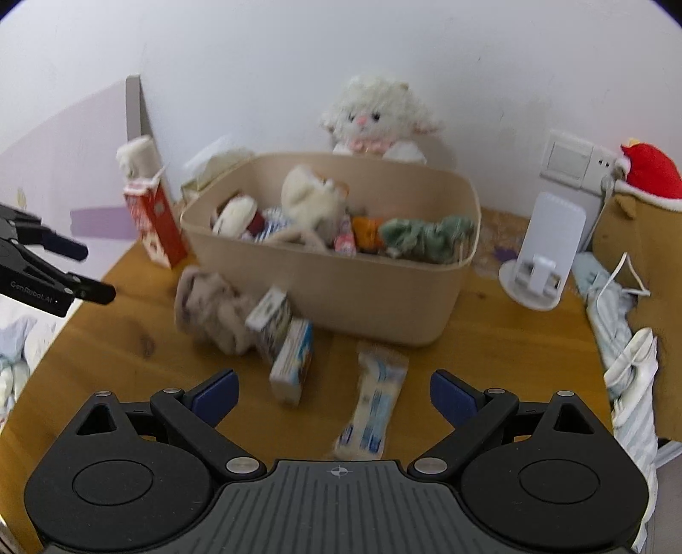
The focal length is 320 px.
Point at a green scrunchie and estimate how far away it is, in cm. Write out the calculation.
Position in the image: (426, 235)
Edge pixels: (384, 243), (463, 238)
Apparent size = √((463 - 384)² + (243 - 238)²) = 79 px
Real size ≈ 7.3 cm
Distance from the camera = focal length · real size / apparent size = 320 · 7.3 / 79 = 29.6 cm
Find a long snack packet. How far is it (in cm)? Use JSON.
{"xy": [375, 409], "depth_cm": 25.0}
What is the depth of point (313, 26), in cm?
35.2
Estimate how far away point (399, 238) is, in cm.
28.5
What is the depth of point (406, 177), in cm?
37.2
